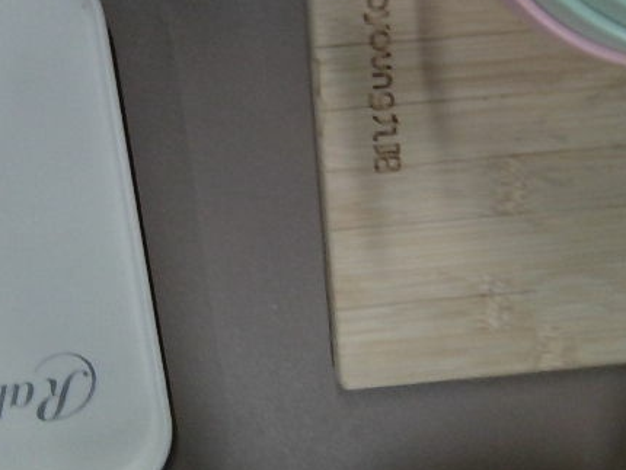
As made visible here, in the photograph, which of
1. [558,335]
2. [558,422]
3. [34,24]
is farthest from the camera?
[558,422]

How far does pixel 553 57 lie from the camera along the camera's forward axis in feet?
0.835

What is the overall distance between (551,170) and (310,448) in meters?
0.148

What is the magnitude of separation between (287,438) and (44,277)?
0.121 meters

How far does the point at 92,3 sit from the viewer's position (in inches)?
9.67

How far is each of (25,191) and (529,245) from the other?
0.645ft

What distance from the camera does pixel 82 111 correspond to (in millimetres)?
255

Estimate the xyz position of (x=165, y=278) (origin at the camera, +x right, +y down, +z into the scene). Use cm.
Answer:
(-6.0, 1.8, 26.9)

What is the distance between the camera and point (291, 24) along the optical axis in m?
0.259

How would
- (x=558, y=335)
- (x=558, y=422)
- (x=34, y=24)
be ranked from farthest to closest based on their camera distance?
(x=558, y=422) > (x=558, y=335) > (x=34, y=24)

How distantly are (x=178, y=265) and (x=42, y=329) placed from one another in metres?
0.061

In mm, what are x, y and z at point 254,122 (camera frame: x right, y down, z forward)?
(-23, -44, 263)

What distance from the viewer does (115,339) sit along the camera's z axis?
0.270 m

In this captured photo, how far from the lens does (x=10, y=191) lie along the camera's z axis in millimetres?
256

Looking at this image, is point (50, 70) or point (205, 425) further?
point (205, 425)

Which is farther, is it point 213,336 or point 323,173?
point 213,336

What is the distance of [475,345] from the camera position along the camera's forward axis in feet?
0.884

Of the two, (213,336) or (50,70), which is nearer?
(50,70)

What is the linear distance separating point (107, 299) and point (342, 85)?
12.6 cm

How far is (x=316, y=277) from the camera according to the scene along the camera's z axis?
0.275 metres

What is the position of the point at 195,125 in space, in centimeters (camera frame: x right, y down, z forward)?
(-4.6, -4.3, 26.1)

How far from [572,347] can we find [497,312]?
3.4 centimetres

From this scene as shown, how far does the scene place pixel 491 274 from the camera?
265 mm
